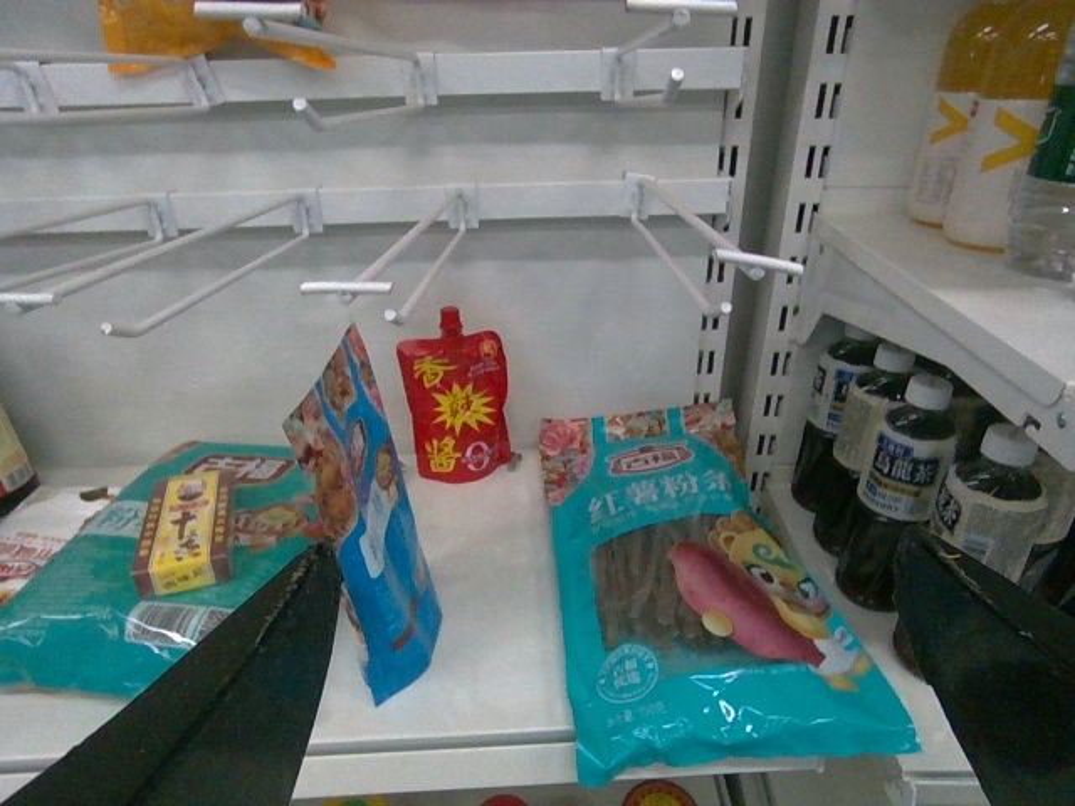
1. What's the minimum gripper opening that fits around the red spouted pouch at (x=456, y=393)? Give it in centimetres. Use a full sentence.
The red spouted pouch at (x=456, y=393) is approximately 9.5 centimetres in width.
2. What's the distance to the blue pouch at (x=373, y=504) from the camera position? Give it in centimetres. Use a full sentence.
The blue pouch at (x=373, y=504) sits 42.7 centimetres from the camera.
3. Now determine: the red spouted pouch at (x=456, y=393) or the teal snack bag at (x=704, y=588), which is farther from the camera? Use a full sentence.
Between the red spouted pouch at (x=456, y=393) and the teal snack bag at (x=704, y=588), the more distant from the lens is the red spouted pouch.
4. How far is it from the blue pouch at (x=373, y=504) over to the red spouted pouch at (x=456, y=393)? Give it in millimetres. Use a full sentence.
Taking depth into account, the blue pouch at (x=373, y=504) and the red spouted pouch at (x=456, y=393) are 224 millimetres apart.
